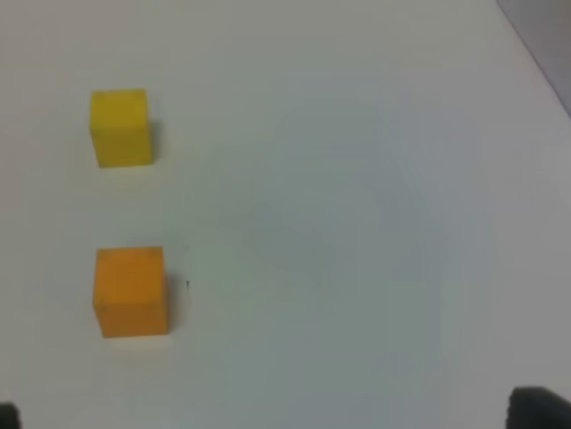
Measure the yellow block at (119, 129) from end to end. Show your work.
True size ≈ 5.4 cm
Edges: (116, 90), (123, 165)
Size in pixels = √((123 - 116)² + (165 - 90)²) = 75 px
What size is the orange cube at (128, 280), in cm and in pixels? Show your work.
True size ≈ 5.3 cm
Edges: (127, 249), (131, 335)
Size in pixels = √((131 - 127)² + (335 - 249)²) = 86 px
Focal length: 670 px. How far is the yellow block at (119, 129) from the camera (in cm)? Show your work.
Distance = focal length × true size / size in pixels = 670 × 5.4 / 75 = 48.2 cm
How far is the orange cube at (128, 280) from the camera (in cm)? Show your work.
Distance = focal length × true size / size in pixels = 670 × 5.3 / 86 = 41.3 cm
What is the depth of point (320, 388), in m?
0.39
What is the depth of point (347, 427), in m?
0.38
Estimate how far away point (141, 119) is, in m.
0.48
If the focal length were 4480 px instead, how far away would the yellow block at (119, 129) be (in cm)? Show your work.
Distance = focal length × true size / size in pixels = 4480 × 5.4 / 75 = 322.6 cm
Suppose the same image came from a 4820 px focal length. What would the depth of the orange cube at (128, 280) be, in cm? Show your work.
Distance = focal length × true size / size in pixels = 4820 × 5.3 / 86 = 297.0 cm
